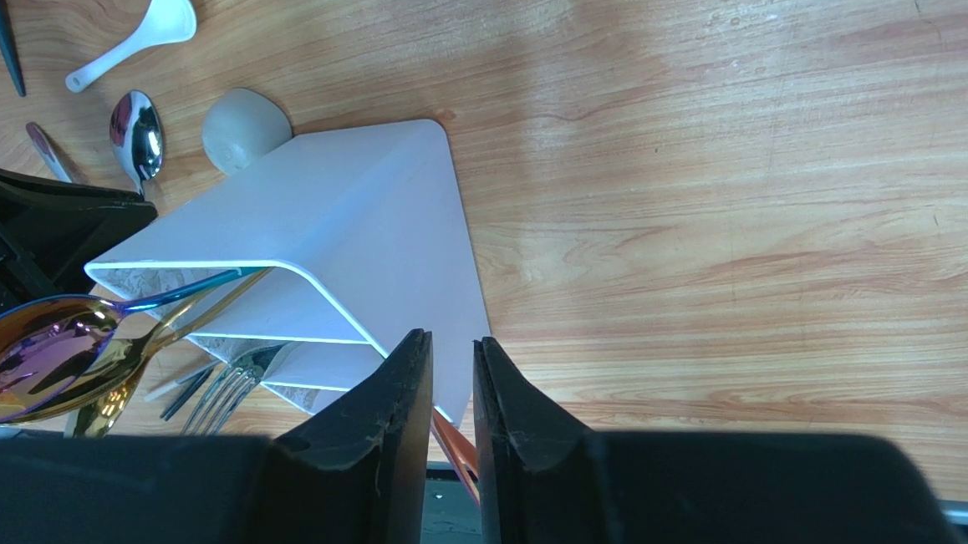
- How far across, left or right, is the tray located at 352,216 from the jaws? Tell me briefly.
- 3.4 centimeters left.
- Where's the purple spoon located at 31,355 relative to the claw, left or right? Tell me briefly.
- Left, as far as I can tell.
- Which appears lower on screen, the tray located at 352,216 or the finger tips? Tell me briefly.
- In the photo, the finger tips appear lower than the tray located at 352,216.
